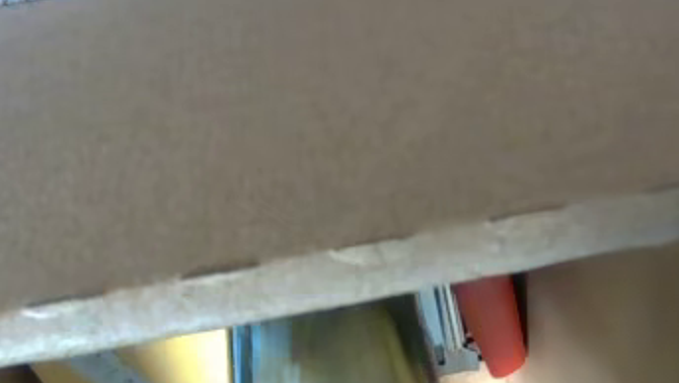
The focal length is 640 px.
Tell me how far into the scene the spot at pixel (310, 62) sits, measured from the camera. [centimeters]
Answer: It's about 7.2 centimeters away.
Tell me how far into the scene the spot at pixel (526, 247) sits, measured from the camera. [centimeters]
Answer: It's about 4.1 centimeters away.
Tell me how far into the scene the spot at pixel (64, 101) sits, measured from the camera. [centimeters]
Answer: It's about 7.3 centimeters away.
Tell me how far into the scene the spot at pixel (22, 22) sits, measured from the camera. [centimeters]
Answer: It's about 11.1 centimeters away.
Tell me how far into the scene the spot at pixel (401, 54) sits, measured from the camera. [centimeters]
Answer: It's about 7.1 centimeters away.
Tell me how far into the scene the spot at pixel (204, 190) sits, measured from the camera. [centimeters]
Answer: It's about 5.0 centimeters away.
